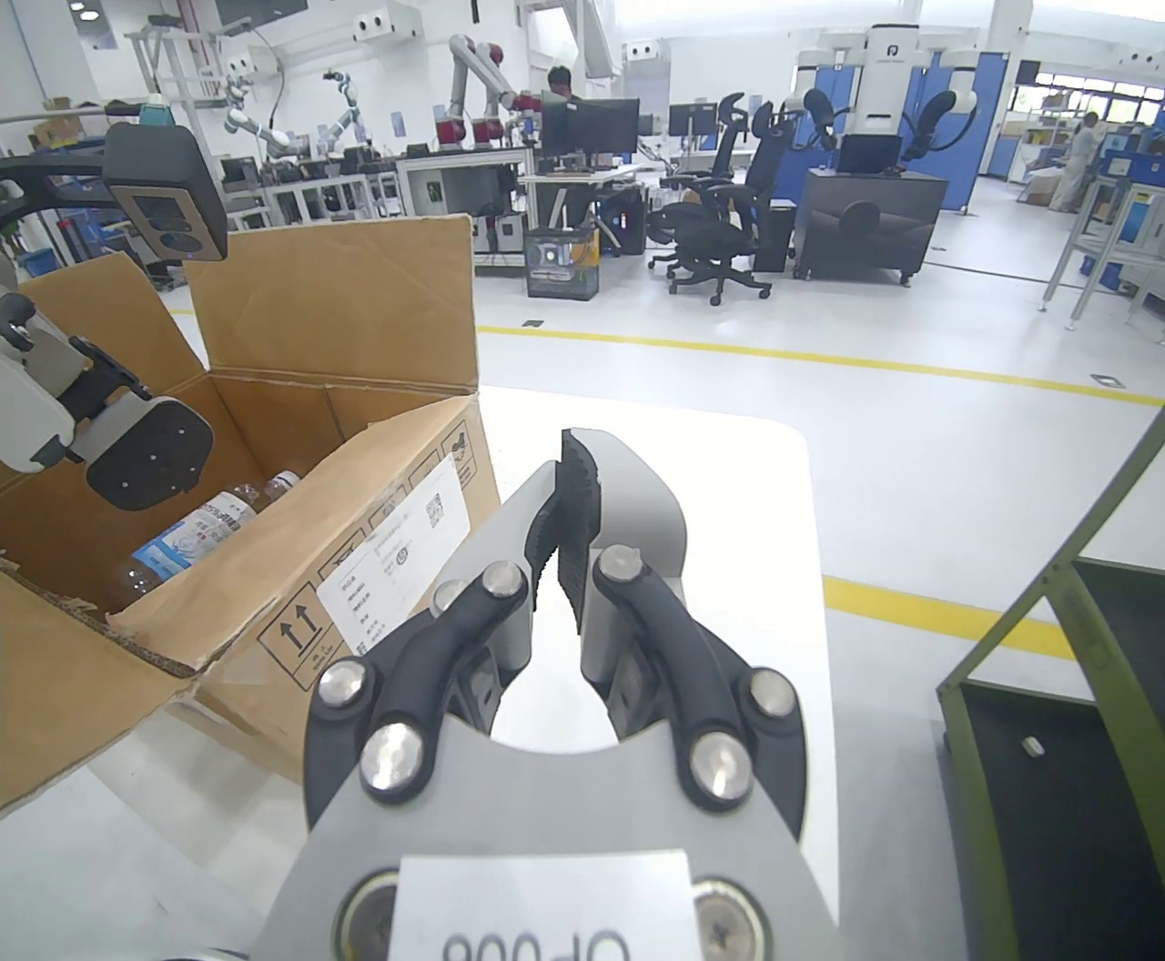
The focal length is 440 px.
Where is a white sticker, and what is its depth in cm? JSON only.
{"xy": [378, 585], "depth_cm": 26.1}
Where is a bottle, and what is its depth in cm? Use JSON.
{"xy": [207, 525], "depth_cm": 37.9}
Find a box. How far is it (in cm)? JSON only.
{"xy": [333, 328], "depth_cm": 34.2}
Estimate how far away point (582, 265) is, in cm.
292.8
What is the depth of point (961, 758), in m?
0.66
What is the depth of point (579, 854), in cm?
5.1
